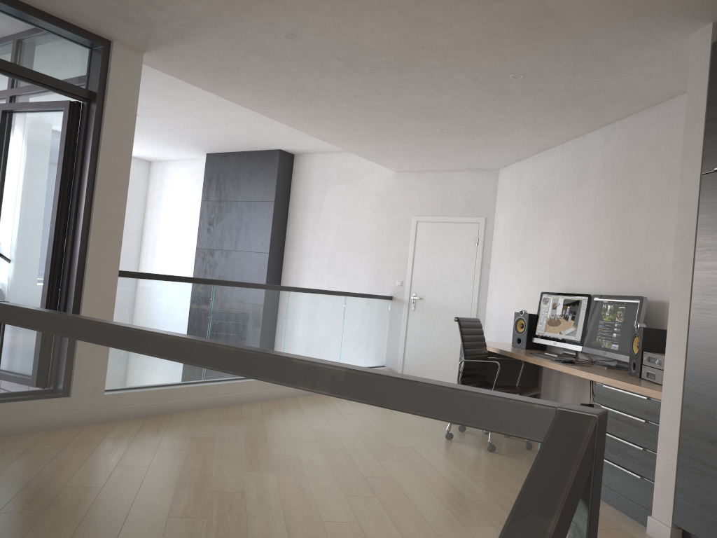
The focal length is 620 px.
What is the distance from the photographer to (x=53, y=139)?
443 centimetres

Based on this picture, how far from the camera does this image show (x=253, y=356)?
1105mm

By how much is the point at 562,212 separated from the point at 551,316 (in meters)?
1.00

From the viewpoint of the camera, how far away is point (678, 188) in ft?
13.9

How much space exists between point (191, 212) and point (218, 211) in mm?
1007

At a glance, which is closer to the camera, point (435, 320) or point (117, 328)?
point (117, 328)

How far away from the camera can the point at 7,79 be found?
5272 millimetres

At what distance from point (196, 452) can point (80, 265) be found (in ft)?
11.5

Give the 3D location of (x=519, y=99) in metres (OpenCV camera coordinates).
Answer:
(1.22, -1.29, 4.73)

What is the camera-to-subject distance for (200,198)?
33.0 ft

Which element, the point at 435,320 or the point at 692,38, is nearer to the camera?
the point at 692,38

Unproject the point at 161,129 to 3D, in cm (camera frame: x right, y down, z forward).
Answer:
(-264, -186, 830)

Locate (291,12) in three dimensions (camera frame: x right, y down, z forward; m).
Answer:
(-0.39, -1.49, 3.63)

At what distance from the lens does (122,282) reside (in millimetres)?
4643

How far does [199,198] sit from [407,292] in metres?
4.18

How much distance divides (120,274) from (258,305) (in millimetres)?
1550

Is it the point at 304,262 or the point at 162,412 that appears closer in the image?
the point at 162,412

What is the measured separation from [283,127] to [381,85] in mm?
3012

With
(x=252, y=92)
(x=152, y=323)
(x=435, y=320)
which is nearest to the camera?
(x=152, y=323)

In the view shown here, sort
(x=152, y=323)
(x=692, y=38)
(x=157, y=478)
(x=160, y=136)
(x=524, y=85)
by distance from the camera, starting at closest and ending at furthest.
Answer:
(x=157, y=478), (x=692, y=38), (x=524, y=85), (x=152, y=323), (x=160, y=136)

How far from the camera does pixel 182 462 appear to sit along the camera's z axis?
1214 mm

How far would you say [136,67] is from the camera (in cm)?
452

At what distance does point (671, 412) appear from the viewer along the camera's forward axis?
323 centimetres
